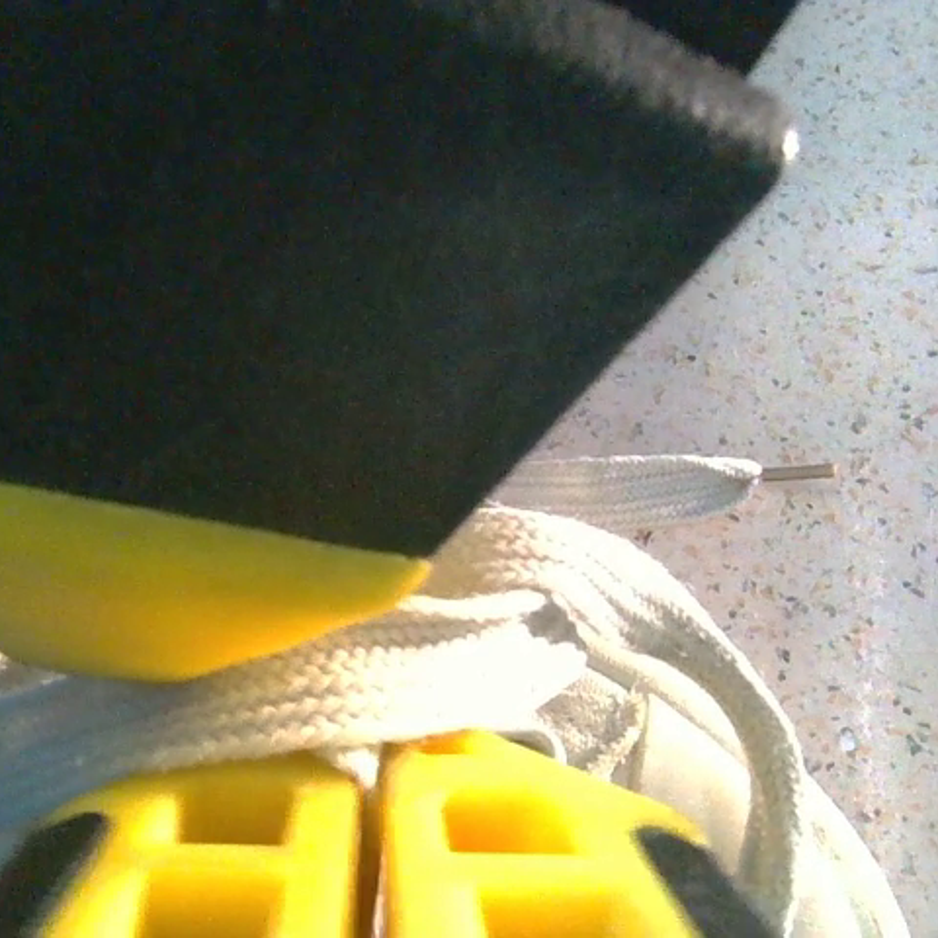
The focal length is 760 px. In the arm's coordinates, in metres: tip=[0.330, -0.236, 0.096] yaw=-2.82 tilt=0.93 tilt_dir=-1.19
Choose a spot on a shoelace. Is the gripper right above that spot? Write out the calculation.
Shoelace: at (534, 596)
Going straight down, the gripper lands at: (373, 747)
Error right in the picture ≈ 0.020 m
Error up in the picture ≈ 0.015 m
Picture right, in the arm's axes = (cos(yaw), sin(yaw)) = (cos(-2.82), sin(-2.82)) = (-0.949, -0.316)
Picture up, in the arm's axes = (-sin(yaw), cos(yaw)) = (0.316, -0.949)
Move = error right · picture right + error up · picture up = 0.020 · (-0.949, -0.316) + 0.015 · (0.316, -0.949) = (-0.014, -0.021) m
Target = tip + move = (0.330, -0.236) + (-0.014, -0.021) = (0.316, -0.257) m
Length of the move = √((-0.014)² + (-0.021)²) = 0.025 m
Lined up (within 0.02 m)? 0.025 ≥ 0.02, so no
